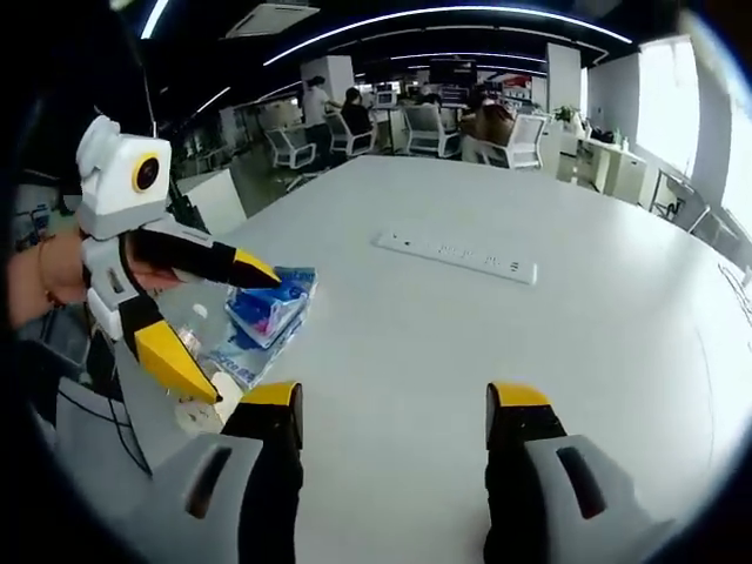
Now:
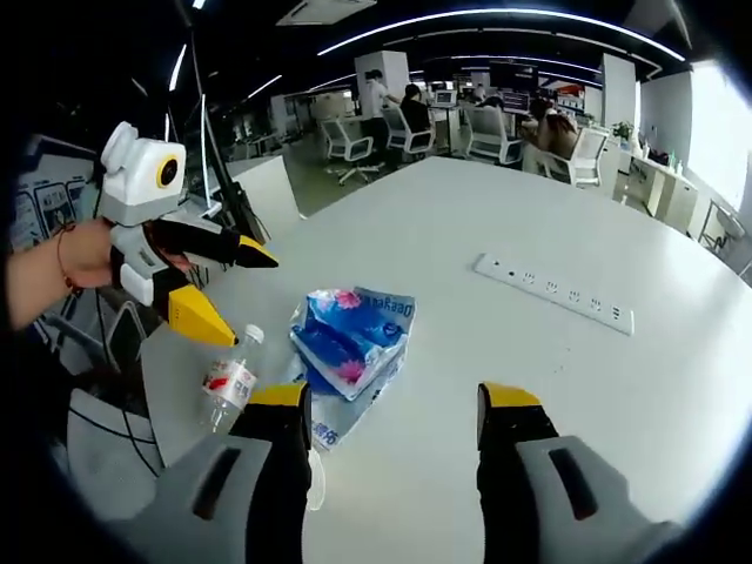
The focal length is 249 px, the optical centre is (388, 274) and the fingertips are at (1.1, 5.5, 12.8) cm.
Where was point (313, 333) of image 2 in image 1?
[240, 302]
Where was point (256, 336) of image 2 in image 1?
[201, 312]
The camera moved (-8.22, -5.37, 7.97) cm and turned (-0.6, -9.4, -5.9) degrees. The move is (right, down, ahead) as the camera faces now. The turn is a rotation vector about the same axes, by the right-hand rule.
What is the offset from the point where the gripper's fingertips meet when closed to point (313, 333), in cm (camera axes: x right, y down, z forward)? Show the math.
Match in image 1: (240, 302)
Lens distortion: large, but it has little effect on this depth
With the camera's turn undone = (240, 302) rotated by (0.6, 9.4, 5.9) degrees = (289, 285)
Disparity in y = 285 - 333 = -48 px
Pixels from centre = 285 - 274 = 11 px
Depth = (focal length × move down - pixels from centre × move ahead) / disparity = (249 × (-5.37) - 11 × 7.97) / (-48) = (-1337.13 - 87.67) / (-48) = -1424.8 / (-48) = 29.7 cm
Right of the camera ≈ -9.6 cm
Down from the camera ≈ 7.4 cm
Offset = (right, down, depth) - fingertips = (-9.6, 7.4, 29.7) - (1.1, 5.5, 12.8) = (-10.7, 1.9, 16.9) cm
If I closed now, would that point be between the fingertips? no
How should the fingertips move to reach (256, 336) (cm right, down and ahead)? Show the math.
Match in image 1: (201, 312)
Lens distortion: too large to triangulate
Estimated depth ≈ 29.4 cm
Right of the camera ≈ -17.8 cm
Down from the camera ≈ 8.4 cm
Offset = (right, down, depth) - fingertips = (-17.8, 8.4, 29.4) - (1.1, 5.5, 12.8) = (-18.9, 2.9, 16.6) cm
If I closed now, would that point be between the fingertips? no
